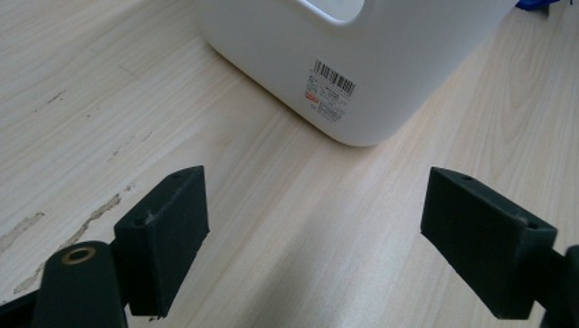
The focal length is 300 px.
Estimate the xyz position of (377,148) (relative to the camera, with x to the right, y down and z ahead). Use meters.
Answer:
(0.062, -0.011, 0.211)

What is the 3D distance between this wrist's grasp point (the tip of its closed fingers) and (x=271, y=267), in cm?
7.2

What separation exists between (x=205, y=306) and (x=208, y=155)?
0.287ft

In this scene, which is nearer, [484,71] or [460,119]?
[460,119]

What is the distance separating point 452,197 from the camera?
87 mm

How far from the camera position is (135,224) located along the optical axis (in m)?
0.066

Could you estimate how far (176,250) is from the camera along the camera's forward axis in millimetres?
77

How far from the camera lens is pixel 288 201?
0.182 metres

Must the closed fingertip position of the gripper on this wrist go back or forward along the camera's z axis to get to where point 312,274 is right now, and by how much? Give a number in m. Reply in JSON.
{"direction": "forward", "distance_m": 0.051}

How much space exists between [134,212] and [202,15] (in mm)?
173

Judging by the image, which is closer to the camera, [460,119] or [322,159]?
[322,159]

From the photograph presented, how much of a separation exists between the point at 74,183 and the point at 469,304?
236 mm

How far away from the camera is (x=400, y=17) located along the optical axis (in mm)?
120

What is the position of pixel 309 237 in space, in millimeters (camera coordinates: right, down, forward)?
(11, 43, 174)

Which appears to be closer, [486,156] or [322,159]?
[322,159]

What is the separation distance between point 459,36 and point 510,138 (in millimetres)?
154

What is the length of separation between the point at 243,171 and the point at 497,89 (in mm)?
235

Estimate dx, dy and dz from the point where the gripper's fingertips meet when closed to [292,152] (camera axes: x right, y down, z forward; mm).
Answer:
(-8, -15, 85)

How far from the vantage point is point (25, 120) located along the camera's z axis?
180 mm

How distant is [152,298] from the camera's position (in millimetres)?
69

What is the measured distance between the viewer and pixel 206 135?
194mm

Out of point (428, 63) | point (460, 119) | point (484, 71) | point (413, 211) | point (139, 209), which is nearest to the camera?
point (139, 209)

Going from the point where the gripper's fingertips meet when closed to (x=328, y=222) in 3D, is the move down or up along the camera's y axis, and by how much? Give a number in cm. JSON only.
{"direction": "down", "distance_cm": 2.8}

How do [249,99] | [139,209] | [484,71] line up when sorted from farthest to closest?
[484,71] > [249,99] > [139,209]

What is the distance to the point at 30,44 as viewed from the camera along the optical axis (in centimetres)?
20.6

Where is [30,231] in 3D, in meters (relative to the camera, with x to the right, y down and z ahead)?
(-0.135, 0.035, 0.153)
